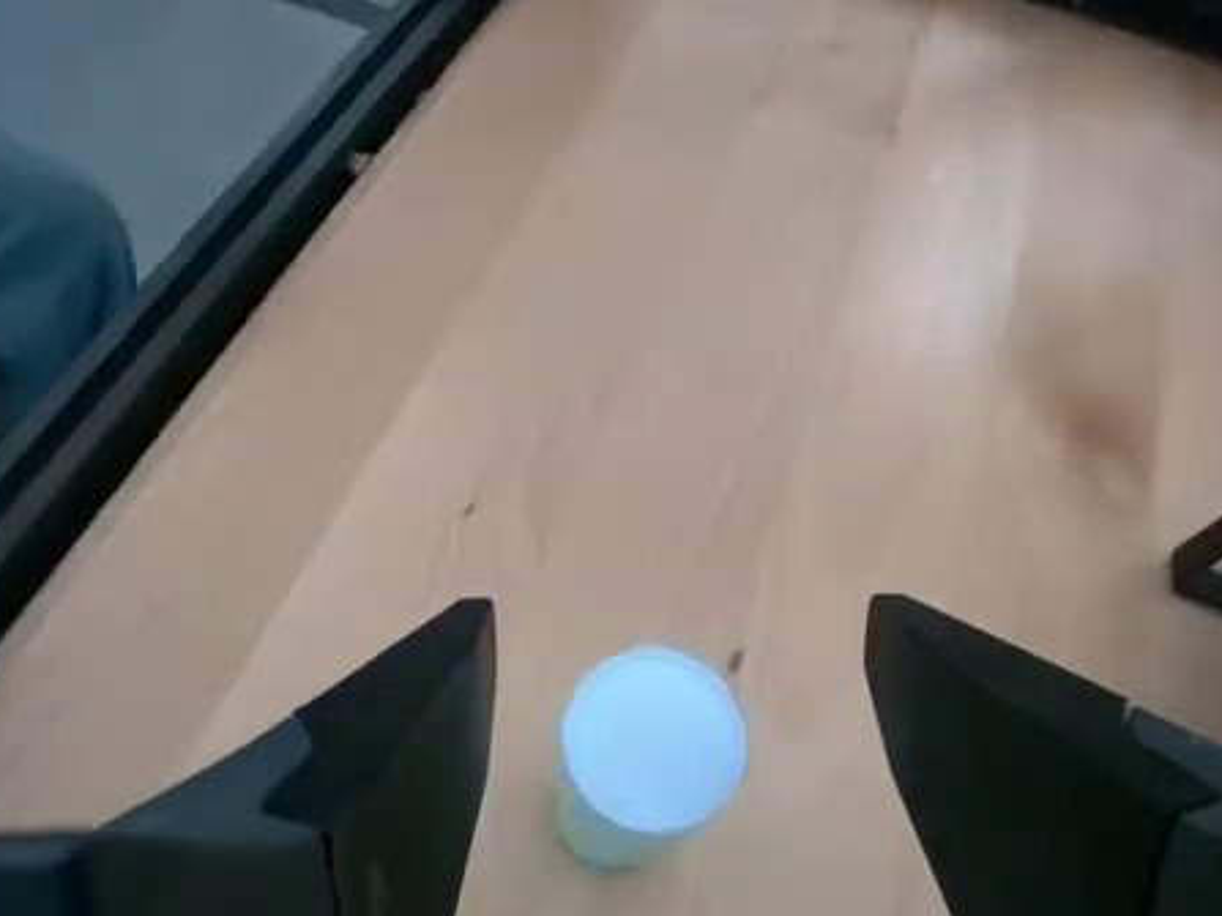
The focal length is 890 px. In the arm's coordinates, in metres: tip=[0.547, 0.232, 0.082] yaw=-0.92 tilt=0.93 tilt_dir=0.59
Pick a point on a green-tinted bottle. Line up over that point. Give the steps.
Green-tinted bottle: at (652, 750)
Going straight down, the gripper lands at: (673, 702)
Offset right in the image ≈ -0.003 m
Offset up in the image ≈ -0.007 m
Image right, in the arm's axes = (cos(yaw), sin(yaw)) = (cos(-0.92), sin(-0.92)) = (0.606, -0.796)
Image up, in the arm's axes = (-sin(yaw), cos(yaw)) = (0.796, 0.606)
Move = offset right × image right + offset up × image up = -0.003 × (0.606, -0.796) + (-0.007) × (0.796, 0.606) = (-0.007, -0.002) m
Target = tip + move = (0.547, 0.232) + (-0.007, -0.002) = (0.540, 0.230) m
Distance to move = √((-0.007)² + (-0.002)²) = 0.007 m
Lined up before moving (within 0.02 m)? 0.007 < 0.02, so yes
